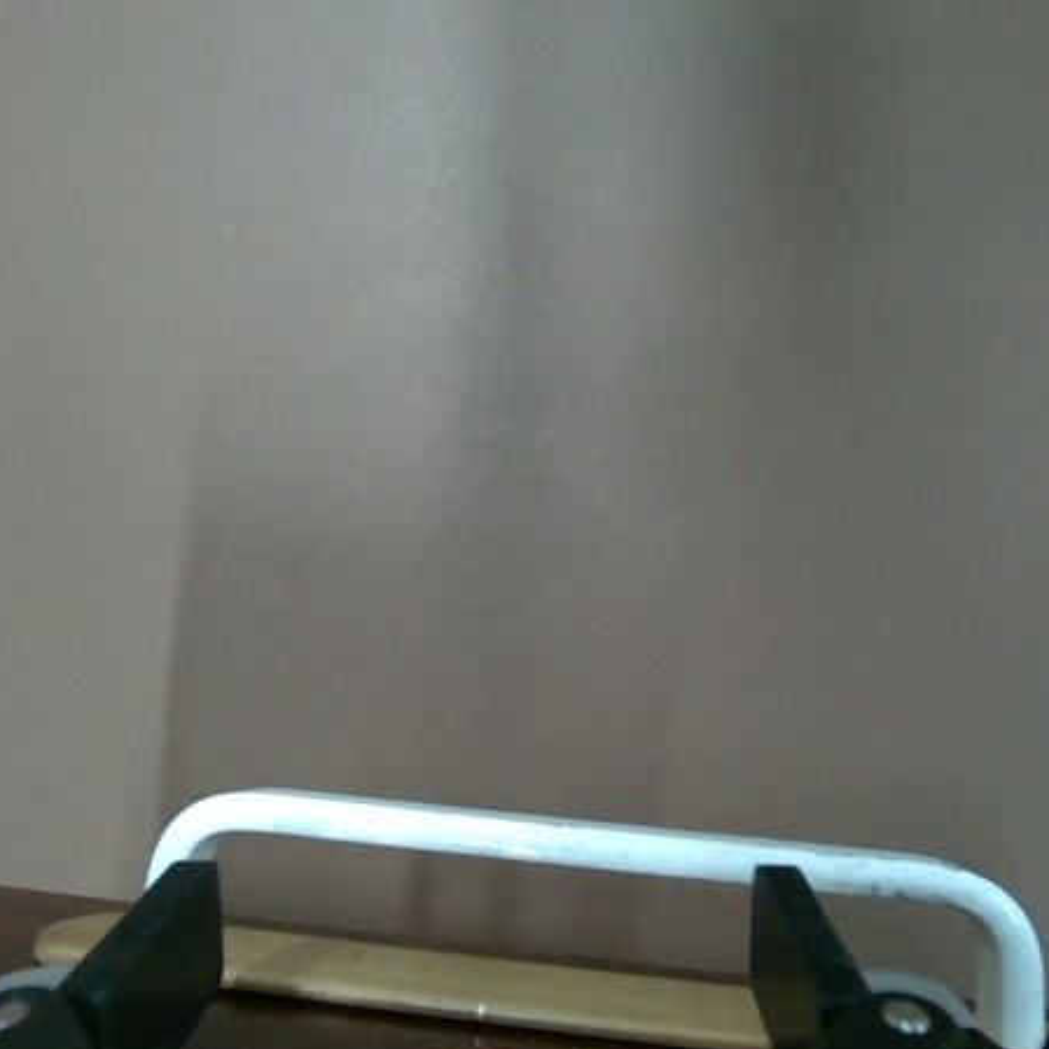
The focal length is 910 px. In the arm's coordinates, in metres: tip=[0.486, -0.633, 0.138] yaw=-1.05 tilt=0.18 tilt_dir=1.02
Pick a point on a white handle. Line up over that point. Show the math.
White handle: pixel (1010, 959)
Going straight down, the gripper lands at: (553, 782)
Error right in the image: about 0.101 m
Error up in the image: about -0.017 m
Image right, in the arm's axes = (cos(yaw), sin(yaw)) = (cos(-1.05), sin(-1.05)) = (0.498, -0.867)
Image up, in the arm's axes = (-sin(yaw), cos(yaw)) = (0.867, 0.498)
Move = error right * image right + error up * image up = 0.101 * (0.498, -0.867) + (-0.017) * (0.867, 0.498) = (0.036, -0.096) m
Goal = tip + move = (0.486, -0.633) + (0.036, -0.096) = (0.522, -0.729) m
Distance to move = sqrt(0.036^2 + (-0.096)^2) = 0.103 m
Lined up before the move (within 0.02 m)? 0.103 >= 0.02, so no
